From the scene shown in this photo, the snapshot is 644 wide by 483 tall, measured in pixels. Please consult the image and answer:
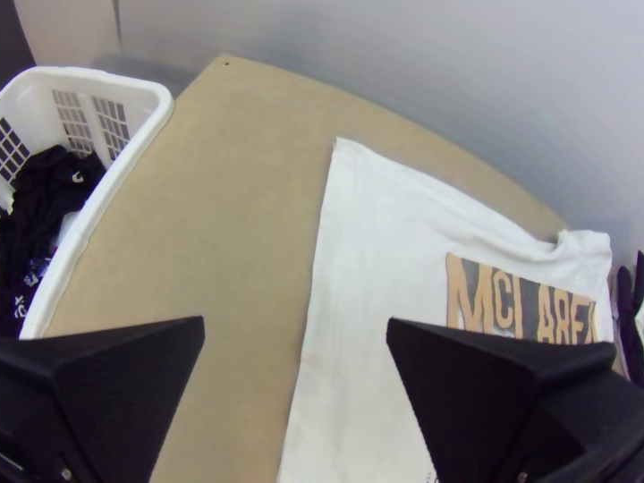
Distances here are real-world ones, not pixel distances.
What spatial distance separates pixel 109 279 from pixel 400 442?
326mm

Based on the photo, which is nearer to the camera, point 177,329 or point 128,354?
point 128,354

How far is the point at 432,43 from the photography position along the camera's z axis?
420 mm

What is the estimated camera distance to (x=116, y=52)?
1.870 feet

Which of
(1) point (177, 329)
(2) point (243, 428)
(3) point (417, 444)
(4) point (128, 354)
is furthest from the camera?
(3) point (417, 444)

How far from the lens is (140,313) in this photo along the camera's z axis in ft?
0.789

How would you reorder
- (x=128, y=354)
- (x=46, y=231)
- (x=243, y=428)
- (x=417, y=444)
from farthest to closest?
1. (x=46, y=231)
2. (x=417, y=444)
3. (x=243, y=428)
4. (x=128, y=354)

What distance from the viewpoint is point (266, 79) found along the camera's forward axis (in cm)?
40.3

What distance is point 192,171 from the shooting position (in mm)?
313

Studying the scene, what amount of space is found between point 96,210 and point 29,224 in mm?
353

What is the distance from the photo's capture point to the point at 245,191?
1.043 ft

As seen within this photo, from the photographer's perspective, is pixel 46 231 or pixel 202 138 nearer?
pixel 202 138

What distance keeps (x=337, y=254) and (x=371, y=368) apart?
119mm

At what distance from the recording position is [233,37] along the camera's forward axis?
1.643 ft

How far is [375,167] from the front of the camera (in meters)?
0.375

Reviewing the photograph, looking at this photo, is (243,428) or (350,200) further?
(350,200)

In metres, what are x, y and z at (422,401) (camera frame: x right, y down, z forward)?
(0.032, 0.048, 0.082)

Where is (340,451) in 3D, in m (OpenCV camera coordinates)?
(0.021, 0.191, 0.236)

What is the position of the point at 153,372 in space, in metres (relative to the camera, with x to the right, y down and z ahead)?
(-0.044, 0.035, 0.067)

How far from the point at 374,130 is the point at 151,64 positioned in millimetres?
599

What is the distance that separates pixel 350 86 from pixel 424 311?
1.460ft

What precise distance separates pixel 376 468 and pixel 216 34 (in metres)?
0.743

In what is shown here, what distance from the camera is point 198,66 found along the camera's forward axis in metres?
0.577
